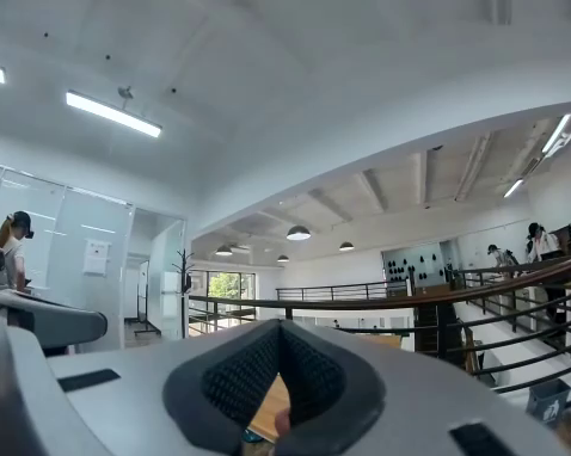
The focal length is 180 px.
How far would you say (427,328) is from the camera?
1.013 m

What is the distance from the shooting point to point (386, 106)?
4.796 ft

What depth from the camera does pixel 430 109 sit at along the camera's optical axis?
1190 millimetres

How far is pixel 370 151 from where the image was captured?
149.3 centimetres

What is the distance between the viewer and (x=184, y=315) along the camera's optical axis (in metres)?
2.627

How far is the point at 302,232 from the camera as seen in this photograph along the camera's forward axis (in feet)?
12.731

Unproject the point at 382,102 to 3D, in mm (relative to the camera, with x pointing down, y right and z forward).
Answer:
(-1272, 978, 1491)

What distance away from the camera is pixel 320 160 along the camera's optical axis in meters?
1.824

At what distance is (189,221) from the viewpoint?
10.852 ft

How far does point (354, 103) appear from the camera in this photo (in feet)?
5.567
